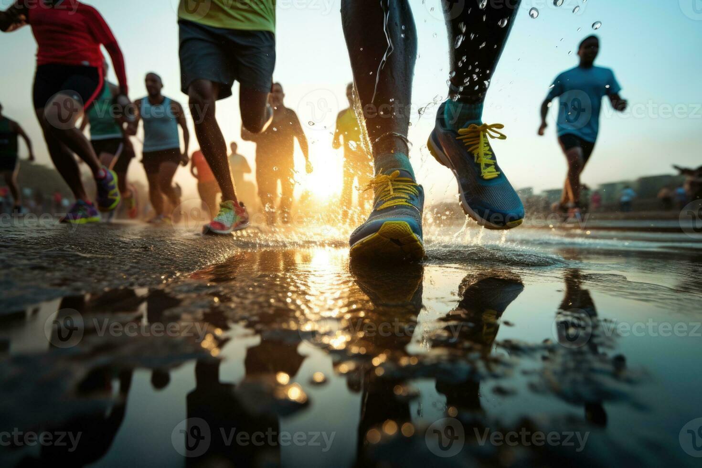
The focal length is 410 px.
**Question:** Across, is the blue running shoe located at (477, 173) bigger than 7 inches?
**Answer:** No

**Question:** At what distance from the camera does the yellow shoelace located at (482, 146) appear? (Unit: inches) Roughly is fine.
**Answer:** ~26 inches

**Question:** If you measured straight from the blue running shoe located at (477, 173) to the yellow shoelace located at (482, 146) with a ruler, what would you get? (Unit: inches) Roughly is fine.
**Answer:** ~2 inches

**Question:** distance camera the blue running shoe located at (477, 173)
(Unit: inches) Roughly is fine.
**Answer:** ~26 inches

